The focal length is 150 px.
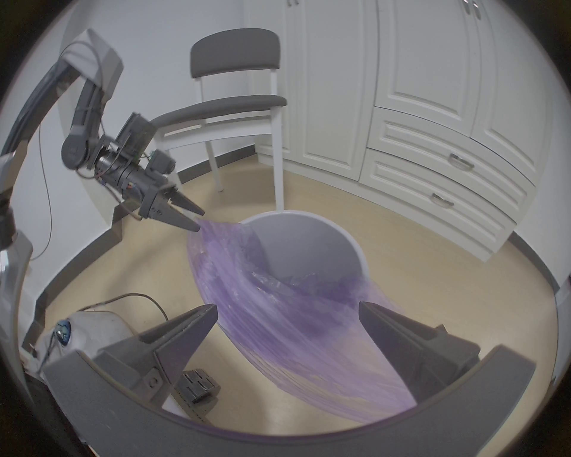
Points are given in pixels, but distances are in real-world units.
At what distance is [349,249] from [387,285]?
0.31 m

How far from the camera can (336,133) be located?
65.1 centimetres

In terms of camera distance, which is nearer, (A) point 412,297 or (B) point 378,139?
(A) point 412,297

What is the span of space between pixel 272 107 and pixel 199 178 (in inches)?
36.55

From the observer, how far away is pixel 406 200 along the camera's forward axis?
0.59 m

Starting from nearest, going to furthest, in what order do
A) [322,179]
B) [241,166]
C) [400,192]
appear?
[400,192] < [322,179] < [241,166]

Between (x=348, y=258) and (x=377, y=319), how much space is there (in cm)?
17.3

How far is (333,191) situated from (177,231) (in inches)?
31.72

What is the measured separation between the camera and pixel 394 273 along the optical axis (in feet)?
1.43

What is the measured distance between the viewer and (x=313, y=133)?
2.403ft

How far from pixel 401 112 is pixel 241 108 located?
1.921 feet

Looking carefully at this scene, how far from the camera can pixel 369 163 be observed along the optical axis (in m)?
0.63

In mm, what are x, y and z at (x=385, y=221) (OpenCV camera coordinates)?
(457, -33, 625)

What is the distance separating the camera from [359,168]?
0.68 meters

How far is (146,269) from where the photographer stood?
449 millimetres

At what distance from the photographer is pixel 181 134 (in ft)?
1.04

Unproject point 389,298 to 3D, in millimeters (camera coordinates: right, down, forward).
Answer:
(306, 204, 378)

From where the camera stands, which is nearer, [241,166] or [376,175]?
[376,175]

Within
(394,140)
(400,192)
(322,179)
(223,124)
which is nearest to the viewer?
(223,124)

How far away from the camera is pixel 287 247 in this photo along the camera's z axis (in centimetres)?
32.2

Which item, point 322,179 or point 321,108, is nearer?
point 321,108

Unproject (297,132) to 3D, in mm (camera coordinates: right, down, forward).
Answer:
(68, -547, 790)

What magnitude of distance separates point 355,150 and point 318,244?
593 millimetres
